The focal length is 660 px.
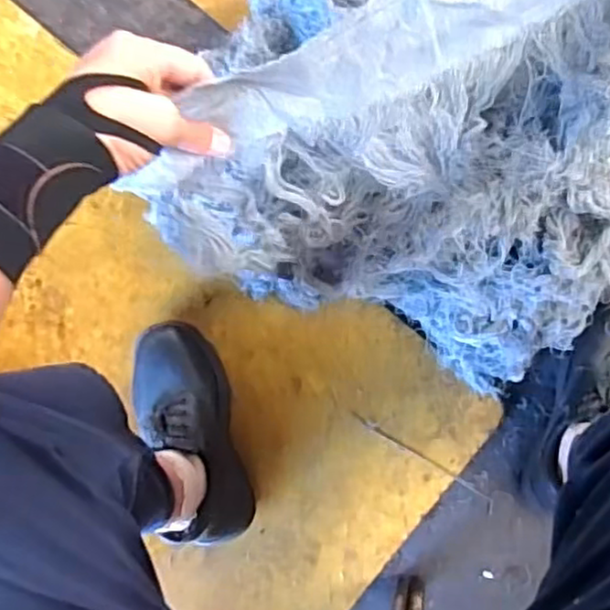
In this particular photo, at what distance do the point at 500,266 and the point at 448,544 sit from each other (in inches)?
14.15

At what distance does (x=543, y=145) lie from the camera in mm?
531

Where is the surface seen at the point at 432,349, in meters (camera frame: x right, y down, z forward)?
(0.161, 0.054, 0.794)

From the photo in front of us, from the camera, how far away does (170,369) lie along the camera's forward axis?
830 mm

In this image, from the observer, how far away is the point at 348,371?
0.823 m

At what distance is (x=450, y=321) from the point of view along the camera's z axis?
74.3 centimetres

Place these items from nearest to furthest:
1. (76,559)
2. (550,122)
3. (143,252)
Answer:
(76,559)
(550,122)
(143,252)

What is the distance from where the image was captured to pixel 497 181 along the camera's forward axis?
56.9 cm

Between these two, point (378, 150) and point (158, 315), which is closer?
point (378, 150)

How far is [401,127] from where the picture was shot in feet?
1.453

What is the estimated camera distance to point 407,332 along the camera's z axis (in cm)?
80.5

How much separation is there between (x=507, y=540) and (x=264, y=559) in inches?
11.67

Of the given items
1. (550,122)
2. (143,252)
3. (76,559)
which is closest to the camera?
(76,559)

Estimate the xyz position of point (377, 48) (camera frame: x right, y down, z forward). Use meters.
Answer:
(0.046, -0.156, 0.388)

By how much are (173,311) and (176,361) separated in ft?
0.266

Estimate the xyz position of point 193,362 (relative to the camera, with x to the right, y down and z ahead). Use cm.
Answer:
(-12.3, 6.6, 83.1)

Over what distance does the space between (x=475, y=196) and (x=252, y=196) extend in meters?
0.208

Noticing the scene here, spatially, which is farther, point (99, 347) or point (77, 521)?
point (99, 347)

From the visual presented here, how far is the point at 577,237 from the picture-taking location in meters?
0.631

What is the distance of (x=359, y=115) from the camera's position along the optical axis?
0.428 meters

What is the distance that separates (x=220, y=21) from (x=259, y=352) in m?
0.422

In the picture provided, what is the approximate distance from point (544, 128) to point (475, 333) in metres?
0.270

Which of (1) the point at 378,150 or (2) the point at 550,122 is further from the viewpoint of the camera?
(2) the point at 550,122
